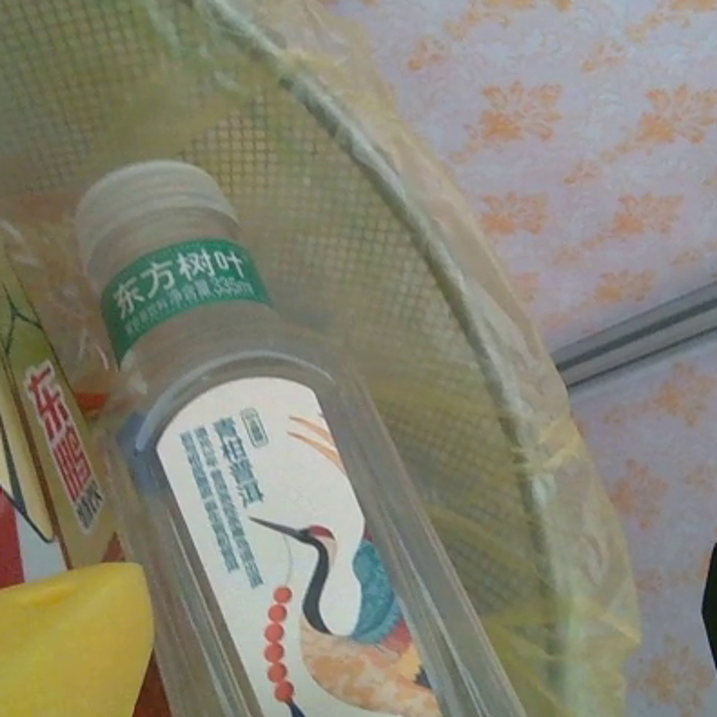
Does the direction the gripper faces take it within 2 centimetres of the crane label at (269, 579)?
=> No.
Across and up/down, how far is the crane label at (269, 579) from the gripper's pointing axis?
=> It's 2.7 centimetres left and 2.3 centimetres down in the gripper's frame.
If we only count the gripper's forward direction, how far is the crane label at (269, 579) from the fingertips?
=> Looks like 2.2 centimetres.
